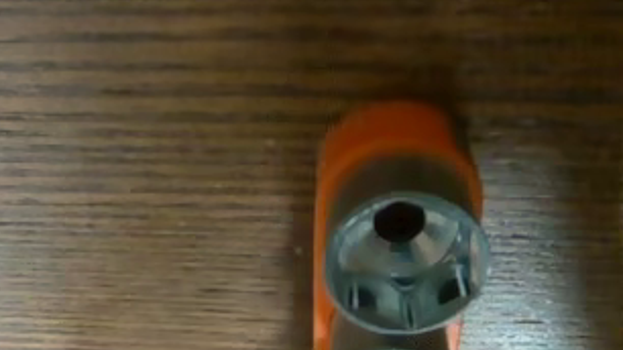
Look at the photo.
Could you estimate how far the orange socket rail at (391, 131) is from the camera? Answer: 2.8in
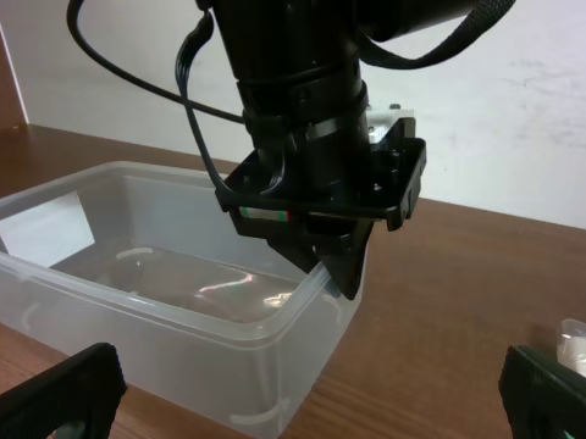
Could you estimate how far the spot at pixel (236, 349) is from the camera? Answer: 7.9in
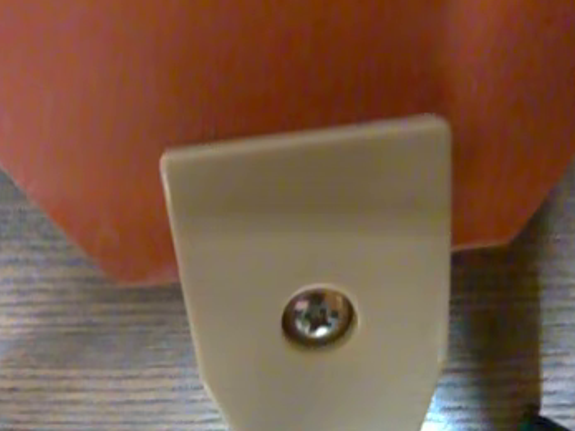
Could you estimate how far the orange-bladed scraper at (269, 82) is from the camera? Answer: 2.5in
